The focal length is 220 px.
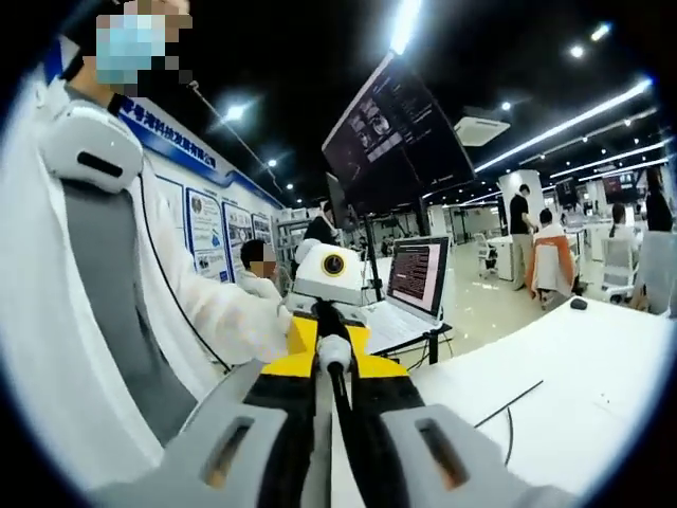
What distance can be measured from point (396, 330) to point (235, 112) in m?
2.56

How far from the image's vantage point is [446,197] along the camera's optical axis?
17.364 feet

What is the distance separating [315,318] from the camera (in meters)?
0.18

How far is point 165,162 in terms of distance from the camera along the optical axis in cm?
130.8

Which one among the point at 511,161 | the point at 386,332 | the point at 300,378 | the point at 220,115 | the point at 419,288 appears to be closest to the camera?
the point at 300,378

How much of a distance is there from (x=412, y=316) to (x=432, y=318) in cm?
9.0

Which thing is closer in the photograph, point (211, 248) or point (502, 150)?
point (211, 248)

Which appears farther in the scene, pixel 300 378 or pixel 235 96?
pixel 235 96

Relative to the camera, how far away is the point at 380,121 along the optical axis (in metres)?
0.52

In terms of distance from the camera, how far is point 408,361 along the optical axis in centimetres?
180.1

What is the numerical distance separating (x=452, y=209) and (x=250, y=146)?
16.649 ft

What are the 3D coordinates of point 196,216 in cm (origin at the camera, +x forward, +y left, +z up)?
(174.7, 133.4, 35.7)

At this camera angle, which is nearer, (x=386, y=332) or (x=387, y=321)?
(x=386, y=332)

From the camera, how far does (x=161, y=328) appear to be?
0.22m

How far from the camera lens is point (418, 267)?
66.9 cm

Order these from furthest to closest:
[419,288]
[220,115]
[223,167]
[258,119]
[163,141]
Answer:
1. [223,167]
2. [258,119]
3. [220,115]
4. [163,141]
5. [419,288]

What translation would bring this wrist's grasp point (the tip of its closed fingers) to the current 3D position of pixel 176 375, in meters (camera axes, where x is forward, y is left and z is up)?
(0.079, 0.222, -0.100)

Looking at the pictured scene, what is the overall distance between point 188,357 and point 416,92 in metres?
0.66

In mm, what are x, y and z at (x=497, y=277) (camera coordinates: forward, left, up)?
(3708, -3250, -475)

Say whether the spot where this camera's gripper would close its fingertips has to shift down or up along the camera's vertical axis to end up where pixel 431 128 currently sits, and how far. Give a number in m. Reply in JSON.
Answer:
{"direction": "up", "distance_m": 0.342}

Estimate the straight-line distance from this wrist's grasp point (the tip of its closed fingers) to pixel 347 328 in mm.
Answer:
49

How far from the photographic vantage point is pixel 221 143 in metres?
2.26

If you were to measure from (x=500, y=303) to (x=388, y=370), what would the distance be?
11.436 feet

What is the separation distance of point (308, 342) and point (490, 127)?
3.60m

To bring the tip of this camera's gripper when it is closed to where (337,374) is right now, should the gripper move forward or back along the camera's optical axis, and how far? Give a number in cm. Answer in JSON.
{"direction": "back", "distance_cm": 2.2}

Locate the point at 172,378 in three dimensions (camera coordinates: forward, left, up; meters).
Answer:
(0.195, 0.217, -0.162)

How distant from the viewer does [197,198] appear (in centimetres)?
178.5
